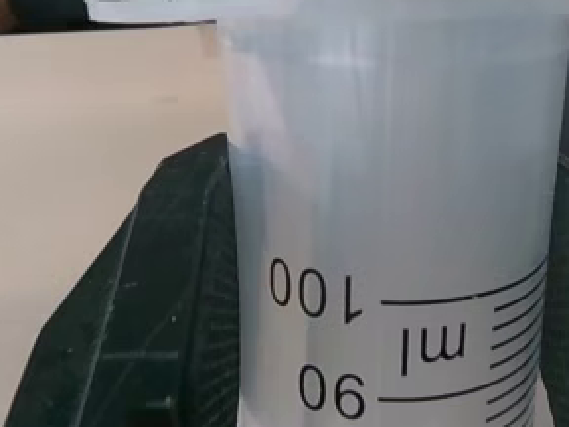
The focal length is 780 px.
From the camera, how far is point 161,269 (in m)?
0.073

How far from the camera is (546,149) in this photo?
79mm

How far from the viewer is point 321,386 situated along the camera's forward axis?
8.4cm

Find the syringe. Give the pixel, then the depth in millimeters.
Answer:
[392, 226], 76 millimeters

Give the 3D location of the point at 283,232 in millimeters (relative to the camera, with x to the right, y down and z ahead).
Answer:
(0, 2, 82)

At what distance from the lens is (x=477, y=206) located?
0.249 ft

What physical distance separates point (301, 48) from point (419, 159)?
16mm

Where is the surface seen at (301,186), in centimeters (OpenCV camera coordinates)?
(0.2, -0.3, 7.9)

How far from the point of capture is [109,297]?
0.071 meters

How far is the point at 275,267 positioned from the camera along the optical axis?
8.4 cm

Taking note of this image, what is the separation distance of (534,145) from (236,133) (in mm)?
31

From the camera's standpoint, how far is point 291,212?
0.081 metres

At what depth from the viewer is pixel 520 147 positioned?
0.076 m

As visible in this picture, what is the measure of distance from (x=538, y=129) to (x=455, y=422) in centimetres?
3.1

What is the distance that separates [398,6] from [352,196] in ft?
0.062
